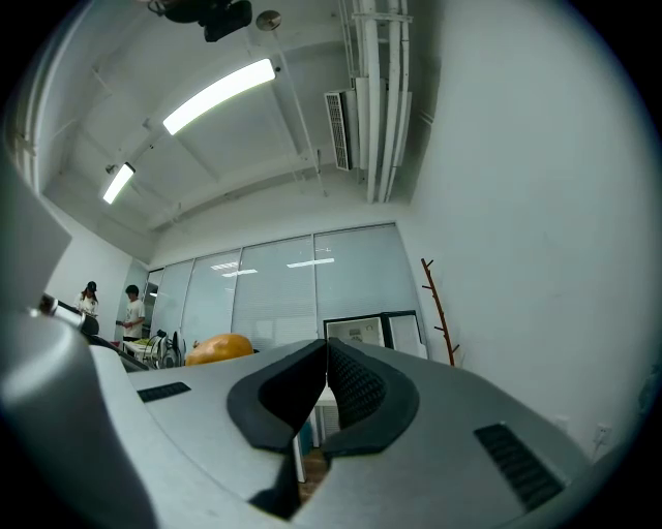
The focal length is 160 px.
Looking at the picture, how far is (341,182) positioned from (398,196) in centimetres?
90.7

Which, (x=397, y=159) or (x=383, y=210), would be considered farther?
(x=383, y=210)

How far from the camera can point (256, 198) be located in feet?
8.067

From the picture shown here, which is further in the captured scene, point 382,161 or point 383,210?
point 383,210

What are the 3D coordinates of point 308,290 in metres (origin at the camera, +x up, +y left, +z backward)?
(-0.320, 0.238, -1.673)

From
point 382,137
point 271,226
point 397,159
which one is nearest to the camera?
point 382,137

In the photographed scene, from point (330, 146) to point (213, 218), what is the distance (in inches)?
94.96

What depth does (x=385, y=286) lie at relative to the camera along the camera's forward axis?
158.3 centimetres

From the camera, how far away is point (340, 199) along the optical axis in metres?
2.152

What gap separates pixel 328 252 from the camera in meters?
1.839

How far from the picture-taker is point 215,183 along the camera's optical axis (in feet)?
6.967

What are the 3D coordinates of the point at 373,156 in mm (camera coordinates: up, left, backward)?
(1123, -462, -1443)

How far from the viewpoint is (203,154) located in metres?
1.622

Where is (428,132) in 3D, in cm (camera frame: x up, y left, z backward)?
(126.8, -96.3, -111.1)

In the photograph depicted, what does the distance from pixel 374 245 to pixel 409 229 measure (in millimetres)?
498

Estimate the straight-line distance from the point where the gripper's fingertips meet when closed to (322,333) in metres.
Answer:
1.518

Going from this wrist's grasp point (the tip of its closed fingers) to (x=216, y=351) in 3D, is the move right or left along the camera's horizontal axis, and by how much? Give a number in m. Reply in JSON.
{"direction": "left", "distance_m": 0.125}

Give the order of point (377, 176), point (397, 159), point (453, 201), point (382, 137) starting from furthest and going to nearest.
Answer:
1. point (377, 176)
2. point (397, 159)
3. point (382, 137)
4. point (453, 201)

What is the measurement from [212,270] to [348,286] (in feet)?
6.440

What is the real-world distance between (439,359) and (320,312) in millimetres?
1268

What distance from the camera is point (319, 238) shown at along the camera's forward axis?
194.2cm

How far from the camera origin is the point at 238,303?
1.712 meters

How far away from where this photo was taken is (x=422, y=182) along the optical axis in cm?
152.9

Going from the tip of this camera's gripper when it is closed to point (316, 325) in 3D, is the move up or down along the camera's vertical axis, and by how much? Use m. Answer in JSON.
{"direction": "down", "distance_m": 0.601}

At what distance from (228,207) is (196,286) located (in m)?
1.535

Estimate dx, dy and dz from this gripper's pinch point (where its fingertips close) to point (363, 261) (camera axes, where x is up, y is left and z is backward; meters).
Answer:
(0.050, -0.380, -1.625)

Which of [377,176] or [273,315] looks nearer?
[273,315]
